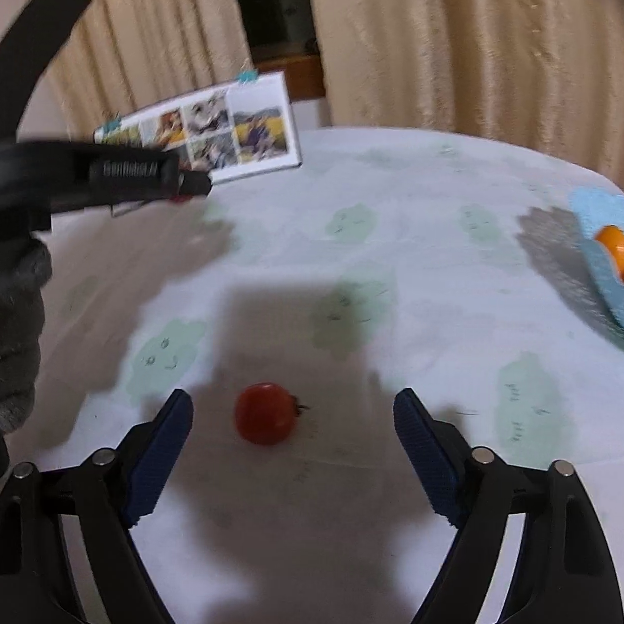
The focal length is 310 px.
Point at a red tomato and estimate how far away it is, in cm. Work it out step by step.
Position in the image: (267, 413)
Endpoints: (237, 399), (293, 427)
Size in pixels = sqrt((293 - 237)^2 + (427 - 399)^2) = 63 px
Actual size ≈ 2.8 cm
Distance = focal length * actual size / size in pixels = 310 * 2.8 / 63 = 13.8 cm
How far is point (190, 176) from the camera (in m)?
0.16
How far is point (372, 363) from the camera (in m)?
0.16
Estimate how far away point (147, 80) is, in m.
0.56
